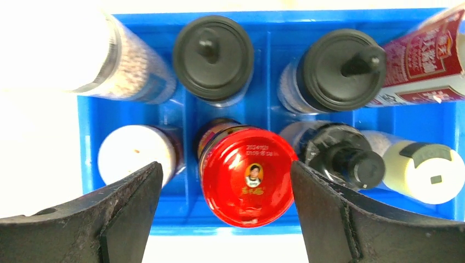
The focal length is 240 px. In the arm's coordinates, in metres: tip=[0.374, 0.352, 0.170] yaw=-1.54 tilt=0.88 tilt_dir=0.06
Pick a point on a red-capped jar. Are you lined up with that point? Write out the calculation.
Red-capped jar: pixel (246, 156)
Spot straight below the gripper: (226, 165)
Gap right in the picture: about 0.012 m
Gap up in the picture: about 0.006 m
Picture right, in the arm's axes = (cos(yaw), sin(yaw)) = (cos(-1.54), sin(-1.54)) = (0.031, -1.000)
Picture up, in the arm's axes = (-sin(yaw), cos(yaw)) = (1.000, 0.031)
Move = gap right * picture right + gap up * picture up = 0.012 * (0.031, -1.000) + 0.006 * (1.000, 0.031) = (0.006, -0.012) m
Goal = tip + move = (0.374, 0.352) + (0.006, -0.012) = (0.380, 0.340) m
Distance to move = sqrt(0.006^2 + (-0.012)^2) = 0.013 m
Lined up (within 0.02 m)? 0.013 < 0.02, so yes
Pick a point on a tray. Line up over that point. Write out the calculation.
Tray: pixel (283, 31)
Spot straight below the gripper: (226, 165)
Gap right in the picture: about 0.049 m
Gap up in the picture: about 0.118 m
Picture right, in the arm's axes = (cos(yaw), sin(yaw)) = (cos(-1.54), sin(-1.54)) = (0.031, -1.000)
Picture up, in the arm's axes = (-sin(yaw), cos(yaw)) = (1.000, 0.031)
Move = gap right * picture right + gap up * picture up = 0.049 * (0.031, -1.000) + 0.118 * (1.000, 0.031) = (0.120, -0.045) m
Goal = tip + move = (0.374, 0.352) + (0.120, -0.045) = (0.494, 0.307) m
Distance to move = sqrt(0.120^2 + (-0.045)^2) = 0.128 m
Already lined up (within 0.02 m)? 0.128 >= 0.02, so no
